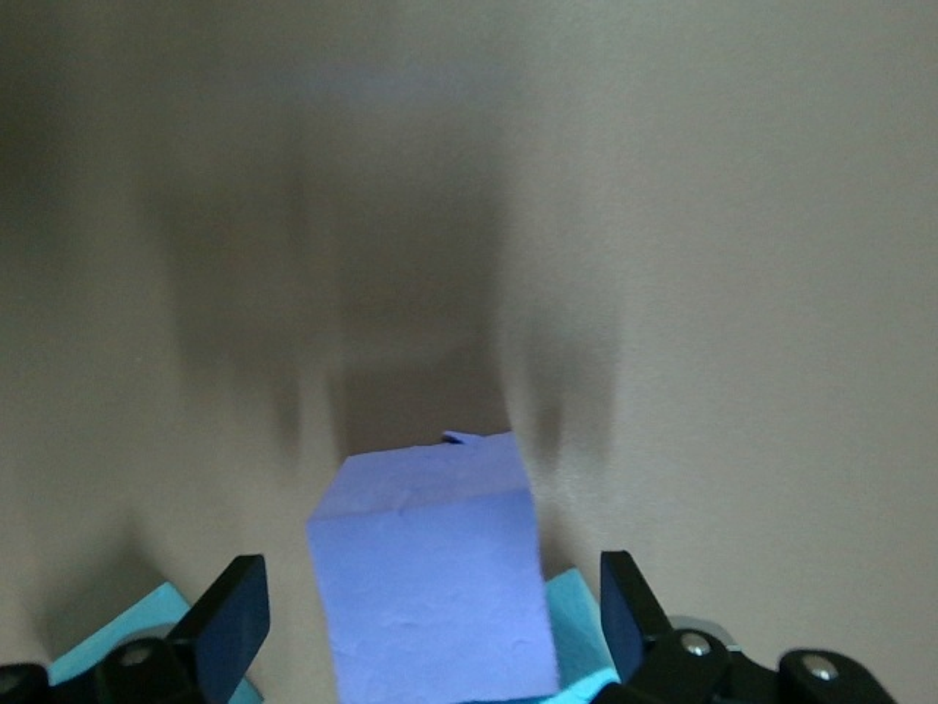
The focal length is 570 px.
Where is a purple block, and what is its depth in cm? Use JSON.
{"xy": [421, 534], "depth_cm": 15.0}
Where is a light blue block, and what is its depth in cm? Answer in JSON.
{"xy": [164, 605], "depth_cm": 20.0}
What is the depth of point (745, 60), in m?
0.190
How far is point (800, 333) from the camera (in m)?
0.200
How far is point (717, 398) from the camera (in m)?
0.202
